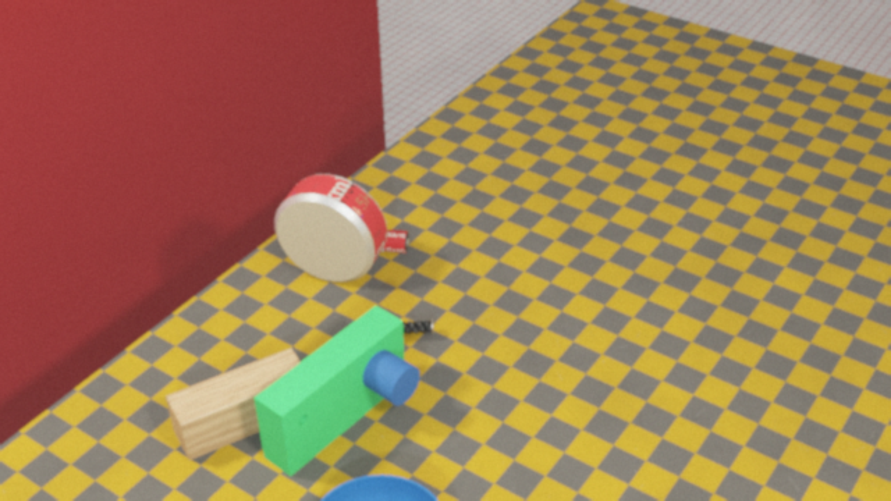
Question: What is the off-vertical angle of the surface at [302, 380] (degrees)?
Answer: 90°

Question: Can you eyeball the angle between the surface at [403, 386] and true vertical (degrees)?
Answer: 1°

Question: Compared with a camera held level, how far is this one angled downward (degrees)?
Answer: 39°

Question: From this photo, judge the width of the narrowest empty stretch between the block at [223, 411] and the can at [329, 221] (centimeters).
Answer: 11 centimeters

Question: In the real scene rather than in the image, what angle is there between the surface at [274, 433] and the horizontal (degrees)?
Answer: 90°

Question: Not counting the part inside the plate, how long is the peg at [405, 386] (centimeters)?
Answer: 3 centimeters

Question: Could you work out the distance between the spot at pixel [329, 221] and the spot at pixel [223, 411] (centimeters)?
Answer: 18 centimeters

